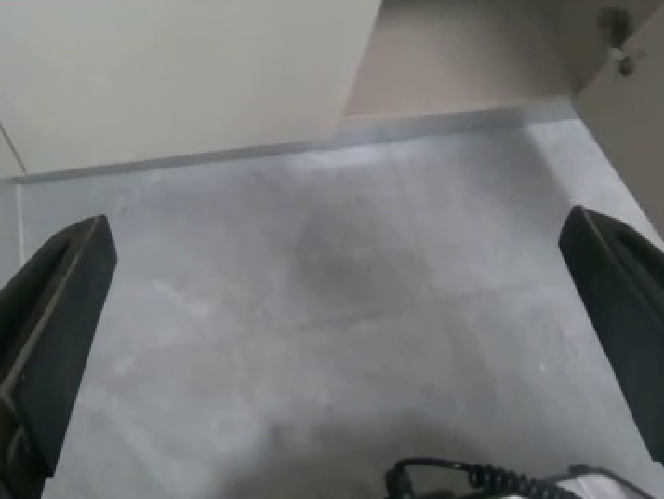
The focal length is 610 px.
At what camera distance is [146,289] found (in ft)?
2.568

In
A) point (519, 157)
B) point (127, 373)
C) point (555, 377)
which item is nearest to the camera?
point (127, 373)

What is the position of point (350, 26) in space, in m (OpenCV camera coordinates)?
(0.018, -0.229, 0.629)

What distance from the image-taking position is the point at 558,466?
807 millimetres

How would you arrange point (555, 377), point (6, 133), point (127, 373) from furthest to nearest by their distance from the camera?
point (555, 377)
point (127, 373)
point (6, 133)

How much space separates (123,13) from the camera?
0.518 meters

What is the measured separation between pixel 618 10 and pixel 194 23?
565mm

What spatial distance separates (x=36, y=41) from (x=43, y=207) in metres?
0.324

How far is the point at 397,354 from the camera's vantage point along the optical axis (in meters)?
0.826

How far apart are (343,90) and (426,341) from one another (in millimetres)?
355

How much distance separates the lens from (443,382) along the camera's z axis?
82.3 centimetres

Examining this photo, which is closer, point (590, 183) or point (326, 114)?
point (326, 114)

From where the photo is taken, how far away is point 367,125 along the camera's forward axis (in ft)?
2.704

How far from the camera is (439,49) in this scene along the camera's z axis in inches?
34.73

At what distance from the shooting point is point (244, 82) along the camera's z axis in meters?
0.658

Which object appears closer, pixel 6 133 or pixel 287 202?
pixel 6 133

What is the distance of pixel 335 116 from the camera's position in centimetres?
77.6

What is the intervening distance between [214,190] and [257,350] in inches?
9.48

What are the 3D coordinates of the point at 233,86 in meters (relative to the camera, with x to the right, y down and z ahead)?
(-0.108, -0.177, 0.656)

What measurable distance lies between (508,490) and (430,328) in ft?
1.100

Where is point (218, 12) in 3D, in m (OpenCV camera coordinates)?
(-0.104, -0.218, 0.552)

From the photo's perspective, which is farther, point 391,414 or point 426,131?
point 426,131

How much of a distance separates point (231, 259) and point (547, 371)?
1.529ft
